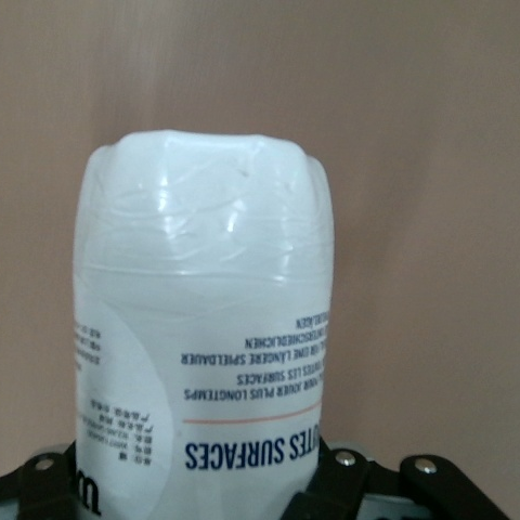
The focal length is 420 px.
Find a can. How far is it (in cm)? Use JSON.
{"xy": [208, 314], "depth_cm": 9.5}
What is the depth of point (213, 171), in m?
0.10
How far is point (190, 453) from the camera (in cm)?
9.6
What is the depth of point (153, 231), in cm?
9.5
